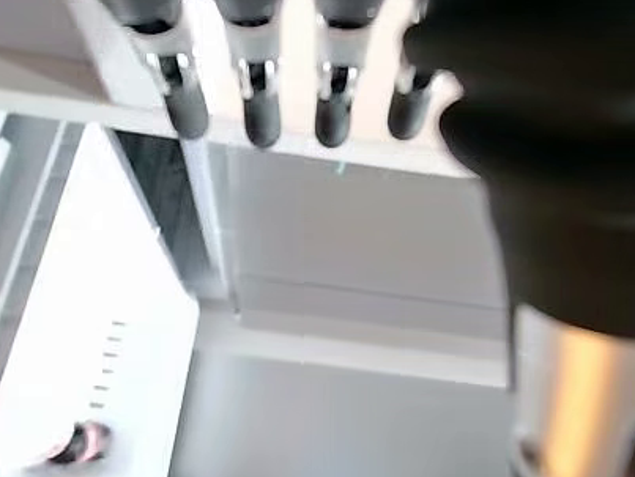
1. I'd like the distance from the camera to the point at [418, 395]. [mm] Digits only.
809
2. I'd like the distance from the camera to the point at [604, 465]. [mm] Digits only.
92
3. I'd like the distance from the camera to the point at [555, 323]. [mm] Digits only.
79
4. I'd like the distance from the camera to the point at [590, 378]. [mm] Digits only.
81
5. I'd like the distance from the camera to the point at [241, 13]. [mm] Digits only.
120
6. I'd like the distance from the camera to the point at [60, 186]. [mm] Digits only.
308
